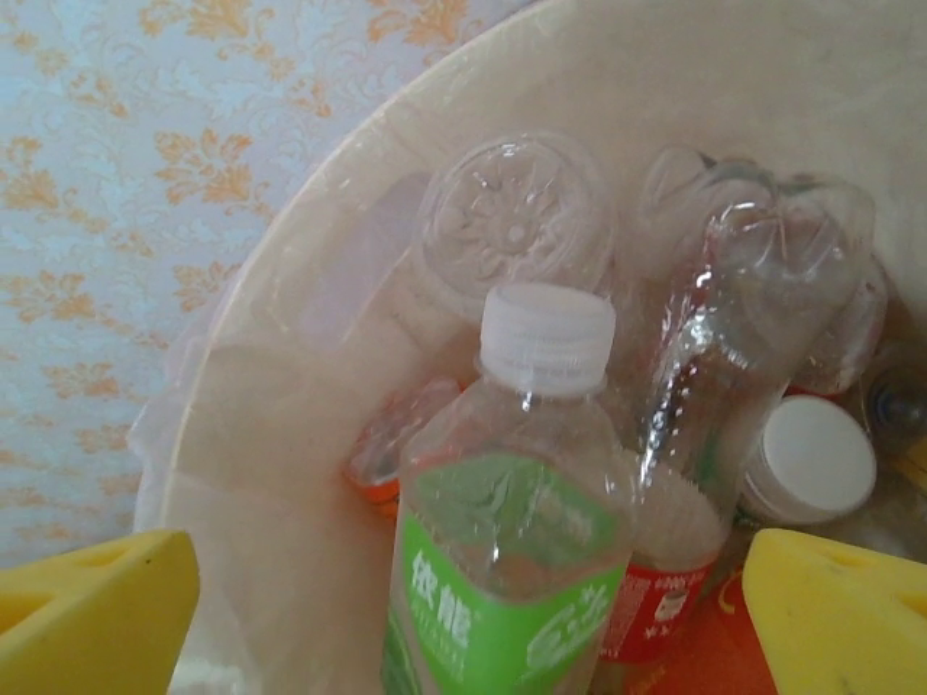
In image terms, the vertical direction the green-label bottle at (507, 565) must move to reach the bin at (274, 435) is up.
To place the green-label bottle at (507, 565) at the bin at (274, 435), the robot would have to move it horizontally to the left in the image.
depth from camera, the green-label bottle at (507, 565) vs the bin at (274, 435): closer
